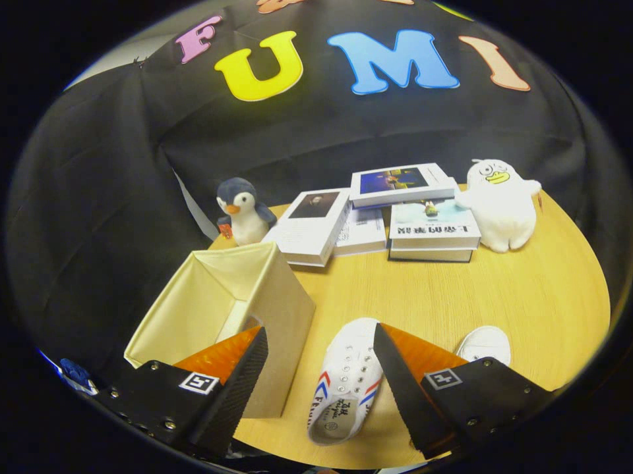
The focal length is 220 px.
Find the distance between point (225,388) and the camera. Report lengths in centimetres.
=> 6.2 cm.
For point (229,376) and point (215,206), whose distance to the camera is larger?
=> Point (215,206).
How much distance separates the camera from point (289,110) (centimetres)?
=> 64.3 cm.
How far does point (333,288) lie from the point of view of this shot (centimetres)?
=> 41.0 cm.
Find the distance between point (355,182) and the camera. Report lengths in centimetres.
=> 55.9 cm.
